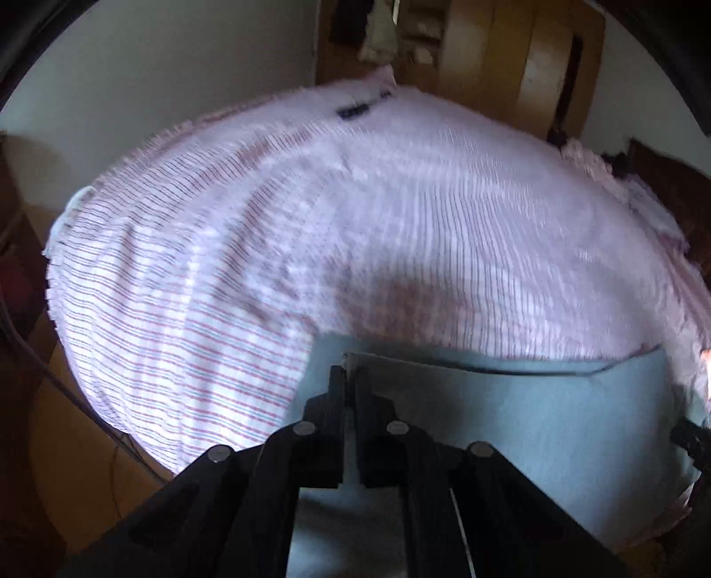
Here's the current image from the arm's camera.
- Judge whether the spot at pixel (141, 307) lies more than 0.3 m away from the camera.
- no
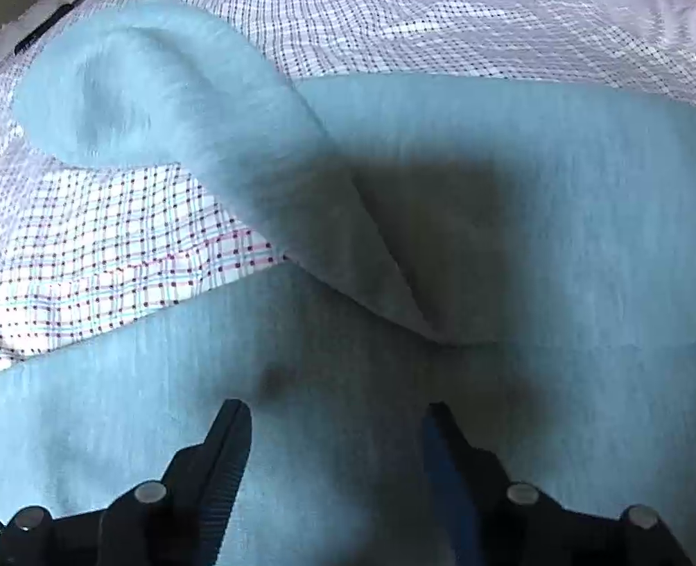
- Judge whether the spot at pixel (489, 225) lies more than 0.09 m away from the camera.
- yes
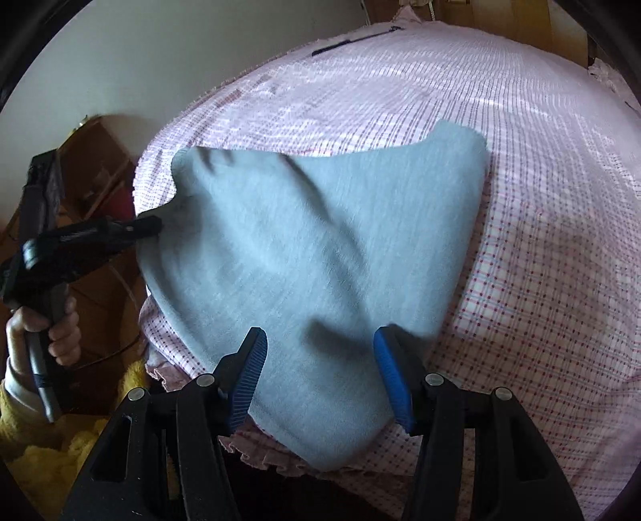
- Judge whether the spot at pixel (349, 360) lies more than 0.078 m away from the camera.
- yes
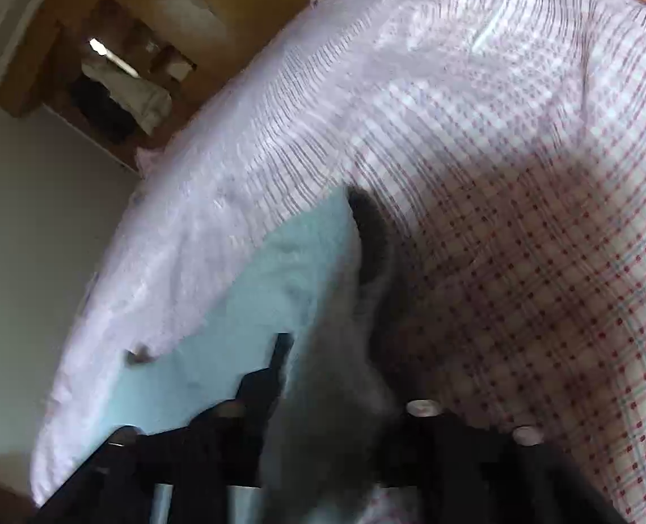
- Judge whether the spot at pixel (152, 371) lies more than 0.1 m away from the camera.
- yes
